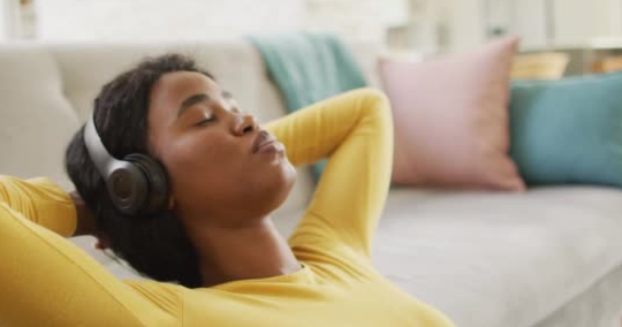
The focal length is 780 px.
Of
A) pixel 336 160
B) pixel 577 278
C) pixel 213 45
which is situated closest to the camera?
pixel 336 160

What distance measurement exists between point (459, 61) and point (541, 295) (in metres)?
0.94

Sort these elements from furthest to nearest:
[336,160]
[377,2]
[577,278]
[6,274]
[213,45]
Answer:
1. [377,2]
2. [213,45]
3. [577,278]
4. [336,160]
5. [6,274]

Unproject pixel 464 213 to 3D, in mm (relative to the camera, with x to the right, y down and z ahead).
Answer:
(372, 121, 1905)

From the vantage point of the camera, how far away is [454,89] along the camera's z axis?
2.26 meters

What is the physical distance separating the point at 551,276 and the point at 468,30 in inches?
228

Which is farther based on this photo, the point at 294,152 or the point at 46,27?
the point at 46,27

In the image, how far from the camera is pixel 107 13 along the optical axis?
11.4 feet

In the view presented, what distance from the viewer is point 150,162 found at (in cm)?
95

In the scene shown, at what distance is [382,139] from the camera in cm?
133

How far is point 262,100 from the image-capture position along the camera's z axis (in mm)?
2078

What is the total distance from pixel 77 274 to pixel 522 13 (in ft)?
21.8

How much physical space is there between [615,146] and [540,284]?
30.2 inches

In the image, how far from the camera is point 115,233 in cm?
99

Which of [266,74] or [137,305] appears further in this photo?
[266,74]

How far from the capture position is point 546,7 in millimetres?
6885

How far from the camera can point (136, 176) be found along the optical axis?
2.99ft

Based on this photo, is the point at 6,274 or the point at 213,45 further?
the point at 213,45

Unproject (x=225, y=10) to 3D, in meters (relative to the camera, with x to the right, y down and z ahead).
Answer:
(-0.42, -0.74, 3.79)

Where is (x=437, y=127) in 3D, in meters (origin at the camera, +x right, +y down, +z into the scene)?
(0.36, -0.10, 2.24)

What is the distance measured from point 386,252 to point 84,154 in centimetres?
73

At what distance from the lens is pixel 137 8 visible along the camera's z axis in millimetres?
3530

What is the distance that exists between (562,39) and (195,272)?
6395 mm
